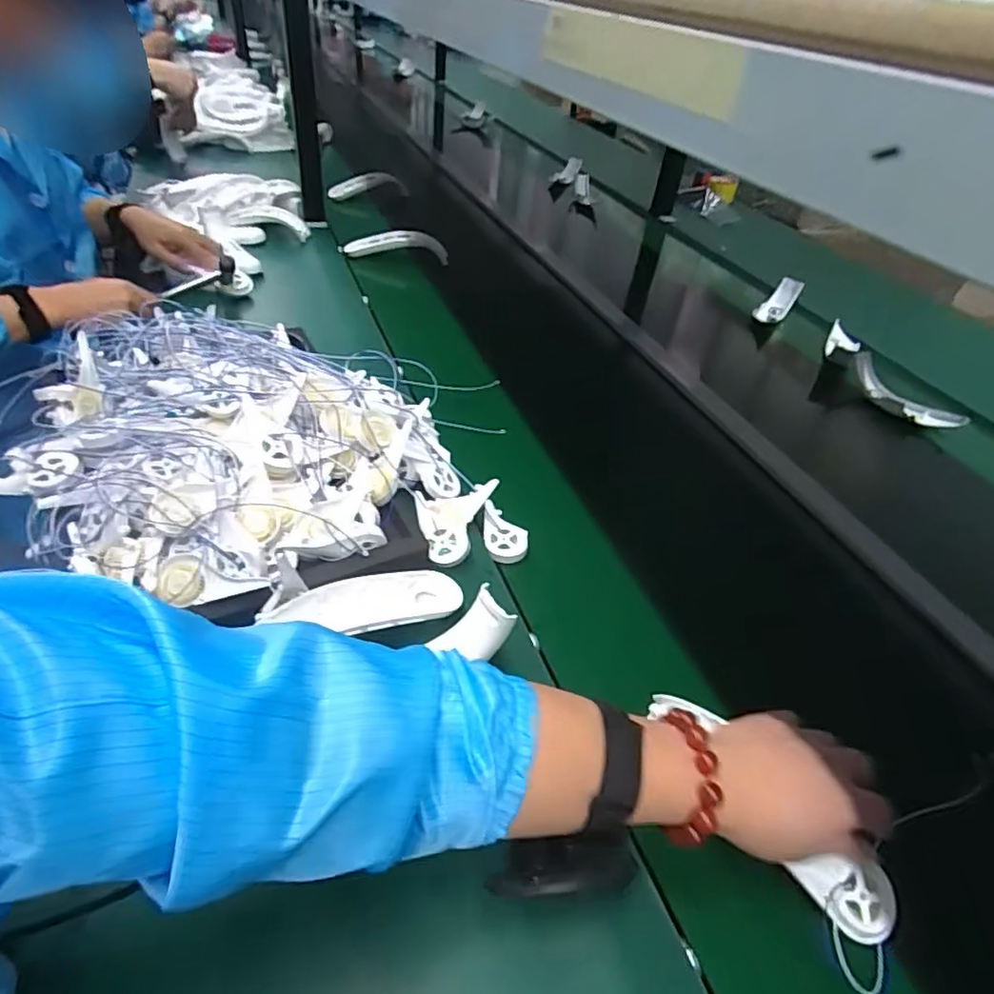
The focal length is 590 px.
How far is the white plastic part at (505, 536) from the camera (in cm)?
63.2
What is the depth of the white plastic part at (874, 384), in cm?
98.8
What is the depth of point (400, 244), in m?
1.16
